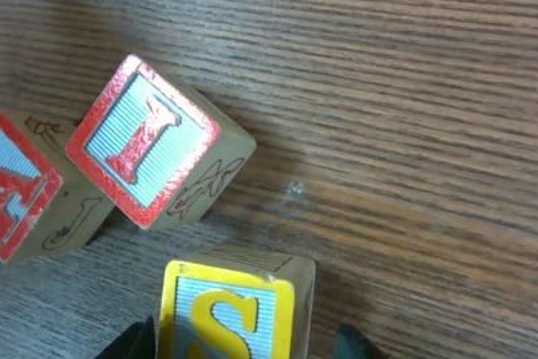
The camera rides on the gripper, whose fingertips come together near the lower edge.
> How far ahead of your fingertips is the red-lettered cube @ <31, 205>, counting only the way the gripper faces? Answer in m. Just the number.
0.02
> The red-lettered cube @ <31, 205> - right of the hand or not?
Nope.
